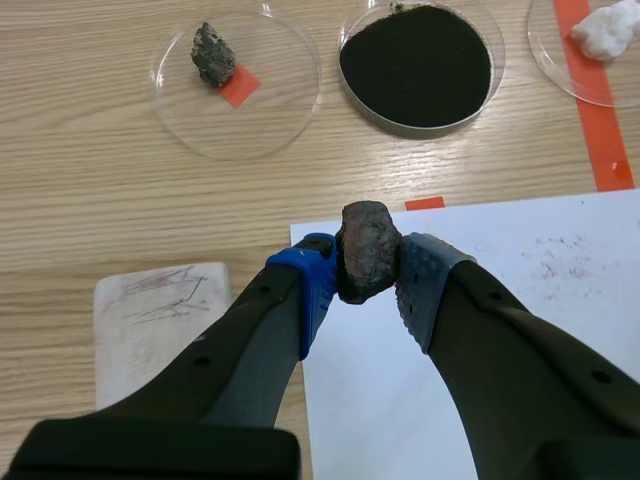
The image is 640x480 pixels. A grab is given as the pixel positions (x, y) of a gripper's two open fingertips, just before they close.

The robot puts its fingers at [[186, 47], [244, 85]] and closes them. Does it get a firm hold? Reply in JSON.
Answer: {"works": true}

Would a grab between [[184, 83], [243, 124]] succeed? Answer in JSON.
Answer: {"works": false, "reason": "misses"}

